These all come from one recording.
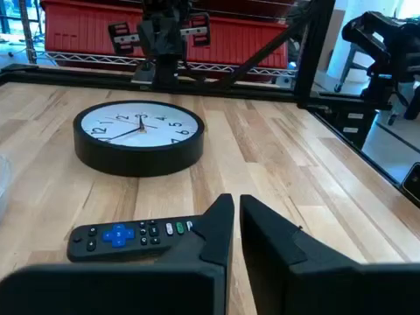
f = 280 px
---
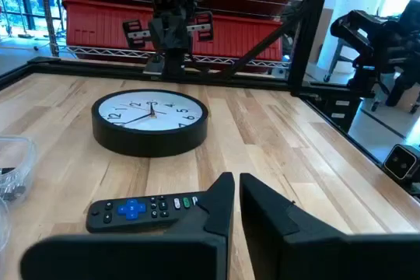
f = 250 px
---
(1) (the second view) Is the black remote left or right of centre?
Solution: left
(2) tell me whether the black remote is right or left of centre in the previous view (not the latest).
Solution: left
